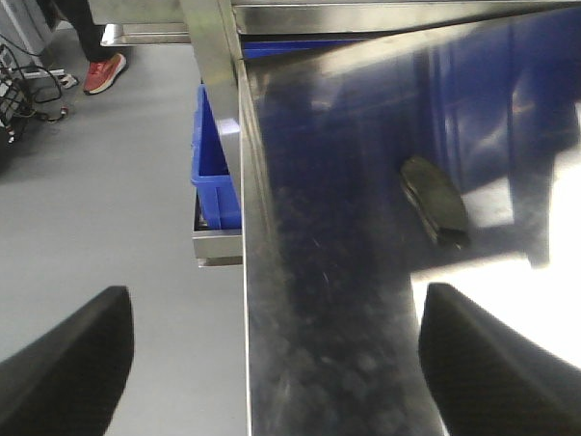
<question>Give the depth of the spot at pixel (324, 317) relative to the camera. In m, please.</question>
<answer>About 0.385 m</answer>
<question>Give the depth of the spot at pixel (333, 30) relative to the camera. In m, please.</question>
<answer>About 0.679 m</answer>
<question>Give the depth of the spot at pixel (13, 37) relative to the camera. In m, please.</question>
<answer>About 2.010 m</answer>
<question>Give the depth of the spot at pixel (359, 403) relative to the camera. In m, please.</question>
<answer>About 0.339 m</answer>
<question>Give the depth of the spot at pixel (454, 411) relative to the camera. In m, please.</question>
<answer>About 0.105 m</answer>
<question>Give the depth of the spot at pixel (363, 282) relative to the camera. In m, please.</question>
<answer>About 0.402 m</answer>
